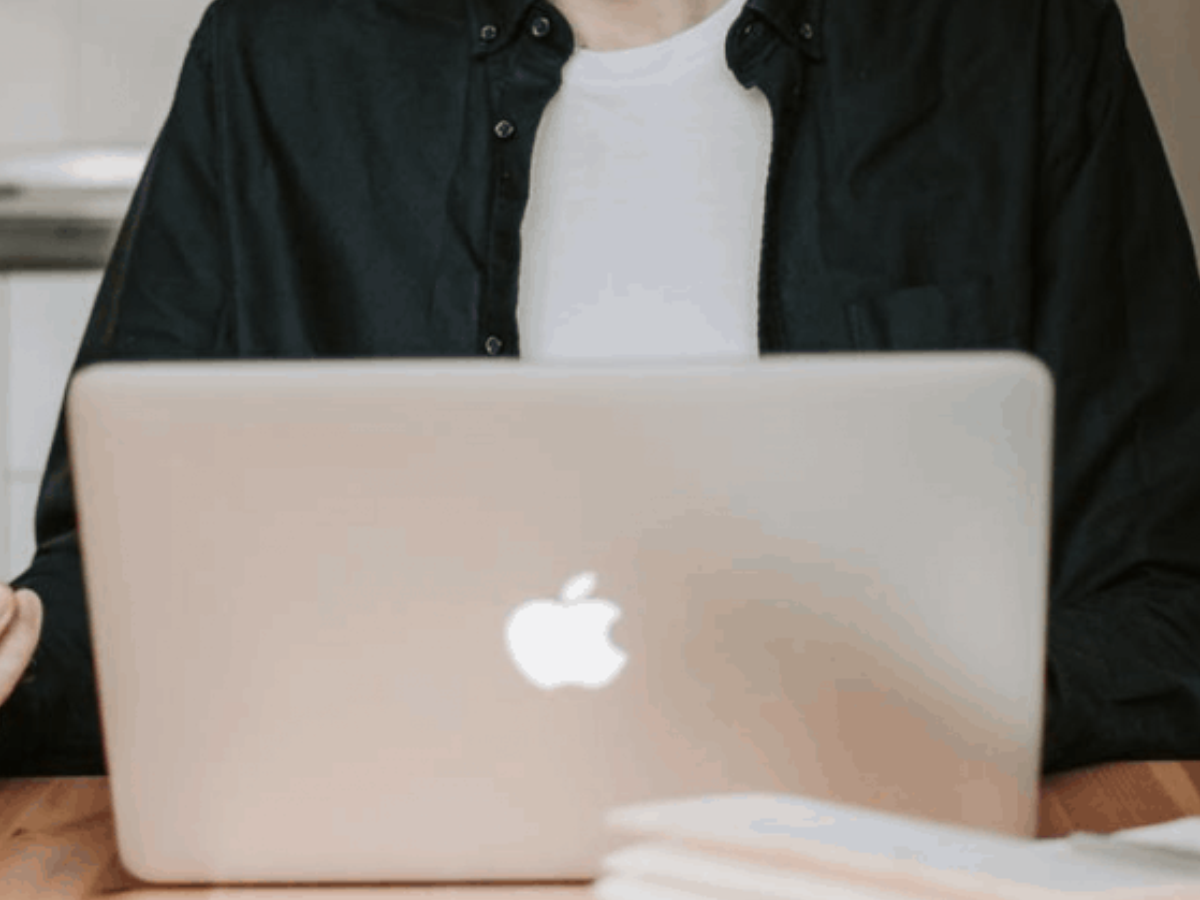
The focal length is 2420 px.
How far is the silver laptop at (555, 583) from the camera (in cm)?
84.1
